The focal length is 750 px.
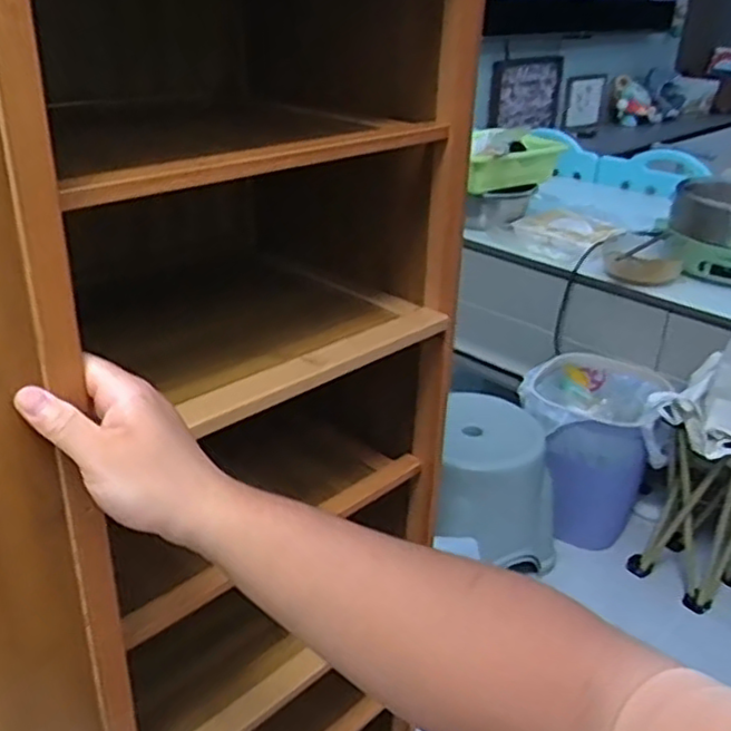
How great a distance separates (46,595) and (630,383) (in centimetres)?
124.4

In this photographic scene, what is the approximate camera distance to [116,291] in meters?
0.788

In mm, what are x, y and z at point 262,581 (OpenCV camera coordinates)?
(-55, 115, 401)

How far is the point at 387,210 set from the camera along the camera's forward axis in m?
0.722

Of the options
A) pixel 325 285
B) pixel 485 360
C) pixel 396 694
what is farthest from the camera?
pixel 485 360

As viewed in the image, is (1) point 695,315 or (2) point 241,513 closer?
(2) point 241,513

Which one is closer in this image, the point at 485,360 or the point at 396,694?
the point at 396,694

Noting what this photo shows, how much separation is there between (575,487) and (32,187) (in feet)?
3.994

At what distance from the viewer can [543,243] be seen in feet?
5.210

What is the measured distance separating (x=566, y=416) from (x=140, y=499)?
1055 mm

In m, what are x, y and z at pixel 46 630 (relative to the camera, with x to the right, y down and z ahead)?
(-0.195, 0.162, 0.460)

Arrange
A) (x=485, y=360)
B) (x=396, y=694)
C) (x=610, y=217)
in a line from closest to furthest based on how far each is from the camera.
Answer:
(x=396, y=694)
(x=485, y=360)
(x=610, y=217)

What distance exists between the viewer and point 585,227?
1597 millimetres

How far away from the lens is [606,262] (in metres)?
1.448

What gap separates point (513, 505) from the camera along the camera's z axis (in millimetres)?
1305

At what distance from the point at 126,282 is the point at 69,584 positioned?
40.5cm

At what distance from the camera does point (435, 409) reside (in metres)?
0.733

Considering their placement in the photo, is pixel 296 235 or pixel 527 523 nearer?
pixel 296 235

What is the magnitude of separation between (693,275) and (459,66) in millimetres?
1006

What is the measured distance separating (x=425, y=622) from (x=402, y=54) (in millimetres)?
437

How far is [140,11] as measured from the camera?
26.69 inches

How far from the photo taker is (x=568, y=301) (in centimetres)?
153.1

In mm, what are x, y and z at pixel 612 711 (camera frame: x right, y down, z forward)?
(116, 163, 354)
